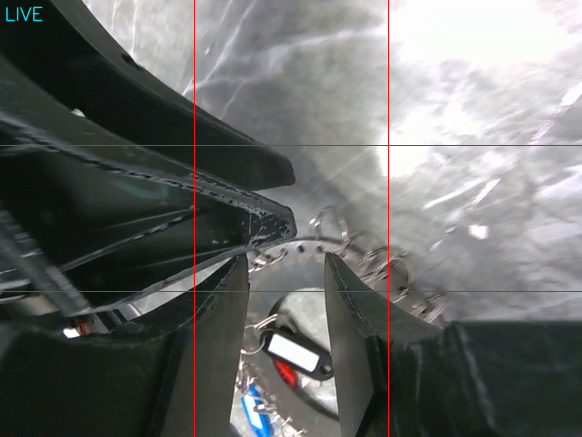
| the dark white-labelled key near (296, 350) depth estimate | 21.1 cm |
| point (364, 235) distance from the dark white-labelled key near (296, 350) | 8.7 cm |
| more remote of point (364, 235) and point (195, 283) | point (195, 283) |
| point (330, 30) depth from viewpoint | 15.3 cm |
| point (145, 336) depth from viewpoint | 6.7 cm |
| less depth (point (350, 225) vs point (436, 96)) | point (436, 96) |
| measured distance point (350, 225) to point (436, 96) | 6.9 cm |
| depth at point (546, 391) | 3.0 cm |
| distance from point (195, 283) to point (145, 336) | 20.8 cm |
